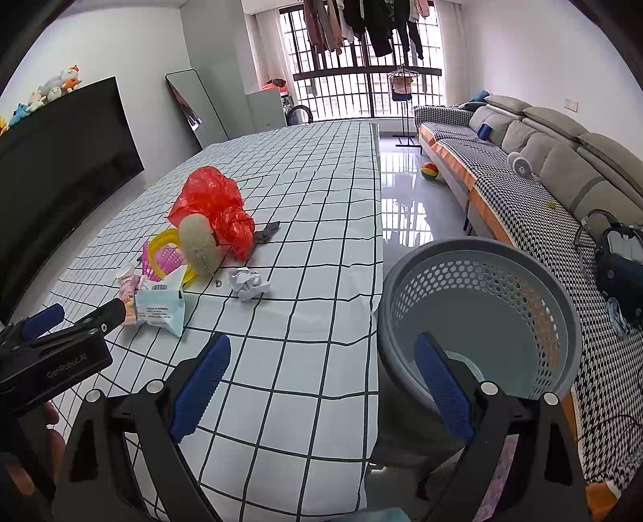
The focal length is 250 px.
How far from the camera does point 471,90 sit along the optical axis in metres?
2.29

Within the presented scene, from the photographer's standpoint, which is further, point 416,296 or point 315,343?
point 416,296

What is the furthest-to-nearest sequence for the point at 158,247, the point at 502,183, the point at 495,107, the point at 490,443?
1. the point at 495,107
2. the point at 502,183
3. the point at 158,247
4. the point at 490,443

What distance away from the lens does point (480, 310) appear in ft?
1.13

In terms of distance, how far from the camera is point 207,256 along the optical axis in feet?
0.84

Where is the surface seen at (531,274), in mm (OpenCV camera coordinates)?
(294, 1, 256)

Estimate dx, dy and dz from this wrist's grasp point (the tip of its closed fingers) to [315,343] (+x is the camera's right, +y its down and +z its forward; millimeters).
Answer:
(-7, 21, 71)

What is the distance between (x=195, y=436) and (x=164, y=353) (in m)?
0.10

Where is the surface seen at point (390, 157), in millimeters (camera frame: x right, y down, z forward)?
(783, -1358, 2570)

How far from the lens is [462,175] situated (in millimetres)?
1201

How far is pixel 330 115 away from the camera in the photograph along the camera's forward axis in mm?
3361

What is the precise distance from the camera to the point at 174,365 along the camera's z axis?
19.8 cm

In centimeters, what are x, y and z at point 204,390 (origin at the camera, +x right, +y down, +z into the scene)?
(-4.7, 4.6, 8.2)

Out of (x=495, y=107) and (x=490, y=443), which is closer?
(x=490, y=443)

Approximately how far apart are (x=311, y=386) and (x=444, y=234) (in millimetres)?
1537

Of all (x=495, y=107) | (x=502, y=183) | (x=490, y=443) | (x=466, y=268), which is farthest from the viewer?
(x=495, y=107)

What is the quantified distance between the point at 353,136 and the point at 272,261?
59.3 cm

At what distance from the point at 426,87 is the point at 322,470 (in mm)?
4317

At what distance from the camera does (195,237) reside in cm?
24.6

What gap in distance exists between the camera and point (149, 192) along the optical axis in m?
0.69

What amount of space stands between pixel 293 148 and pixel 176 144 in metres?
1.71

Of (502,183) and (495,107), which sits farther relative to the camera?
(495,107)

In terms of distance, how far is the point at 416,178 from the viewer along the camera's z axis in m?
2.08

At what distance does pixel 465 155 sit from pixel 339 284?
1.53 m

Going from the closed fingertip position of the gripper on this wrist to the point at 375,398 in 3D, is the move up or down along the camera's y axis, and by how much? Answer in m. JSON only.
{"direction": "down", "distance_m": 0.045}

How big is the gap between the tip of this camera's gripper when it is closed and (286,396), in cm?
7.5

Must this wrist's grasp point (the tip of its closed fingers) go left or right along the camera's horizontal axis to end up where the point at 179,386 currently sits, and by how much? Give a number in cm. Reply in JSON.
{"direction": "left", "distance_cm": 5.2}
